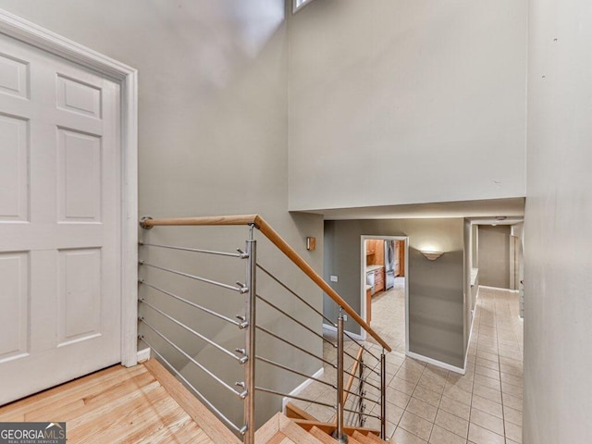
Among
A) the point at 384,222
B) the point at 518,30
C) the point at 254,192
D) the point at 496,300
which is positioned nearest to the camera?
the point at 518,30

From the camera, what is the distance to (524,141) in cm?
150

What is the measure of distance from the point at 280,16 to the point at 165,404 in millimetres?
3372

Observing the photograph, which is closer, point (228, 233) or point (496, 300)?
point (228, 233)

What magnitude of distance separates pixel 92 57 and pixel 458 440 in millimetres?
4310

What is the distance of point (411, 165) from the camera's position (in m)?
1.93

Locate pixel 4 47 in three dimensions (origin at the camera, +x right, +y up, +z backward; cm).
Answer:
(-136, 81, -117)

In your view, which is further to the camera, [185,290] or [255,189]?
[255,189]

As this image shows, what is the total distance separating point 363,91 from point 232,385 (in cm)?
276

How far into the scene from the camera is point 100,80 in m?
1.46

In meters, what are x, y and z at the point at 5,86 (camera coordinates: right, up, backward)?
(-1.36, 0.63, -1.17)

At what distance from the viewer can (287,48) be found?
2.68m

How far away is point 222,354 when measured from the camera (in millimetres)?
2092

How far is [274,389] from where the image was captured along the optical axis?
8.50ft

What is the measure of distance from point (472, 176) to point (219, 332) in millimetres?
2203

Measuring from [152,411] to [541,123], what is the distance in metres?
2.12

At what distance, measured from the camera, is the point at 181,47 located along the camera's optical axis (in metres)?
1.81

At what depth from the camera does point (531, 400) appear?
130cm

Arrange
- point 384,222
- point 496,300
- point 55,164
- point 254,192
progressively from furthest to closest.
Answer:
point 496,300
point 384,222
point 254,192
point 55,164

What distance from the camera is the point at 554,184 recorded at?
2.57ft

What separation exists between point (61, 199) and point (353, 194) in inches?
77.6

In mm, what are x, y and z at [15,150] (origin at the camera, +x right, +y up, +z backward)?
(-1334, 341, -1193)
